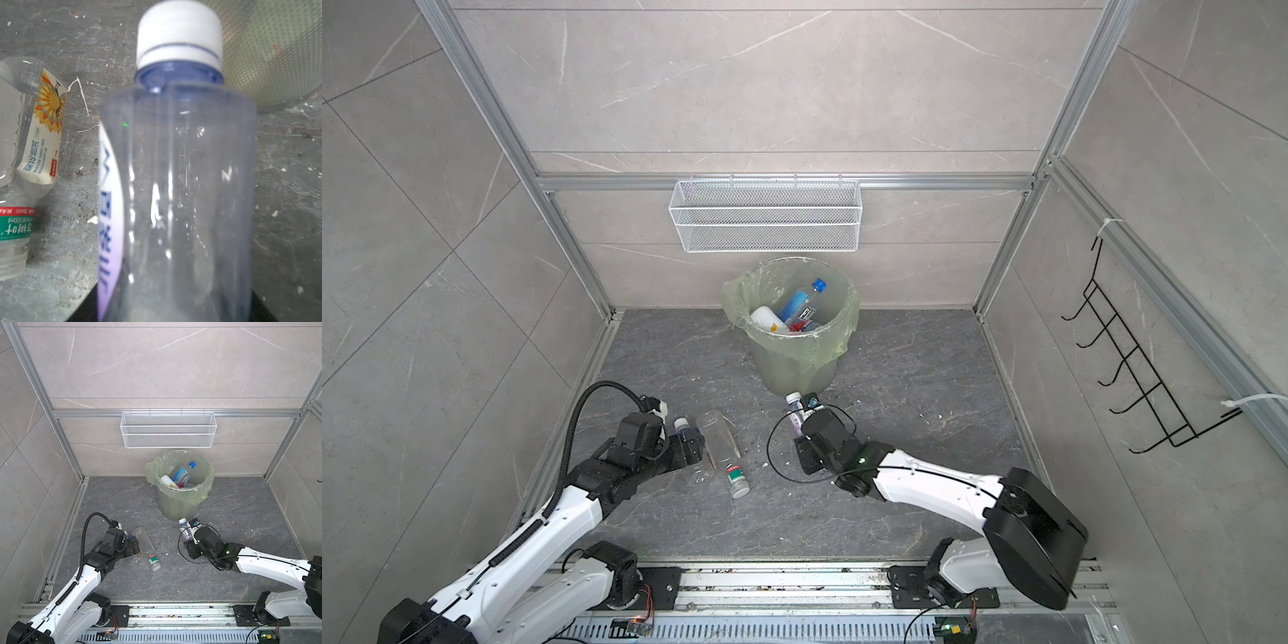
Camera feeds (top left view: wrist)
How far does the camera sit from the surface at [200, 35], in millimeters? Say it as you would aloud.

Sixty-two millimetres.

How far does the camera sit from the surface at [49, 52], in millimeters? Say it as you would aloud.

Three hundred two millimetres.

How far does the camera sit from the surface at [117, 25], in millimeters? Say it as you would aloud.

Two hundred ninety-six millimetres.

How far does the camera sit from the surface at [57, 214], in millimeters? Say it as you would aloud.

Two hundred thirteen millimetres.

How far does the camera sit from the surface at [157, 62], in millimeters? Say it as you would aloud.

Sixty-one millimetres.

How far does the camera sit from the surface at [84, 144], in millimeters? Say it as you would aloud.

Two hundred thirty-six millimetres.

